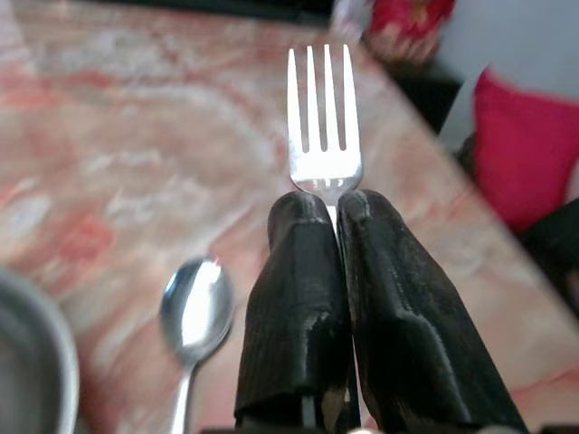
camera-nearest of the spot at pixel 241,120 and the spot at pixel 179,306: spot at pixel 179,306
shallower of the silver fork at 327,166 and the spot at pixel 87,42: silver fork at 327,166
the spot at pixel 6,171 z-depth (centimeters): 30
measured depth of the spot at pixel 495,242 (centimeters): 31
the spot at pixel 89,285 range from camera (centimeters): 22
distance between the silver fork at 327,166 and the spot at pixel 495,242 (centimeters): 26
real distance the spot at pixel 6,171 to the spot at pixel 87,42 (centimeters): 34
